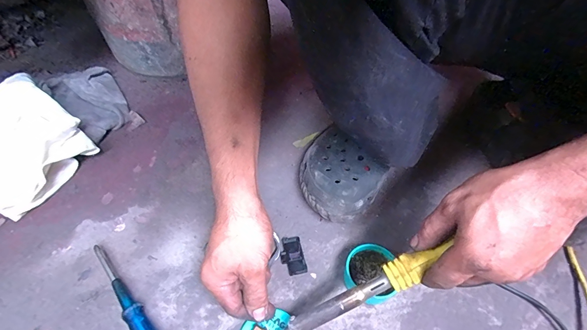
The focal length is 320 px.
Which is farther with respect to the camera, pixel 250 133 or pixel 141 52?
pixel 141 52

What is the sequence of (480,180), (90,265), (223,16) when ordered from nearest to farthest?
(480,180)
(223,16)
(90,265)

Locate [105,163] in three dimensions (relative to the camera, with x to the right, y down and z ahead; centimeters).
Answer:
(-27.7, -0.2, 47.2)

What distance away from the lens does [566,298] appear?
372mm

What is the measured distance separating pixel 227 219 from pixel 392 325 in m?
0.21

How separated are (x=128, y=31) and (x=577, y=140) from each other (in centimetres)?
58.5

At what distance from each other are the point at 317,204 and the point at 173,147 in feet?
0.81

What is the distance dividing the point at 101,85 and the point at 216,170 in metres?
0.40

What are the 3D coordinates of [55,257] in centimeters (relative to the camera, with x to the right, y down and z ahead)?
(-28.4, 11.0, 38.3)

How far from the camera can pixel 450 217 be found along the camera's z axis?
10.39 inches

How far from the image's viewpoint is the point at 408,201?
1.467ft

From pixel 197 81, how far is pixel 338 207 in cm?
21.4

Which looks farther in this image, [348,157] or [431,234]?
[348,157]

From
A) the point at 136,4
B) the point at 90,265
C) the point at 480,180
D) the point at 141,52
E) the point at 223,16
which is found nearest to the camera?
the point at 480,180

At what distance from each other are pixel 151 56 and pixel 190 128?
151 millimetres

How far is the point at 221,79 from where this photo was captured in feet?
0.97

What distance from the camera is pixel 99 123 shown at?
0.51 metres

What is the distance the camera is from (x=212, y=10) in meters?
0.29

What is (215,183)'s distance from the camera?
308 millimetres

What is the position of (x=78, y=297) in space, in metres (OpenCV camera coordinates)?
(-0.237, 0.146, 0.354)

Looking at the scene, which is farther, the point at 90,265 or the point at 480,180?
the point at 90,265

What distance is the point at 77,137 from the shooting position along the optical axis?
1.485ft

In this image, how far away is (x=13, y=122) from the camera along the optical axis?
416 millimetres
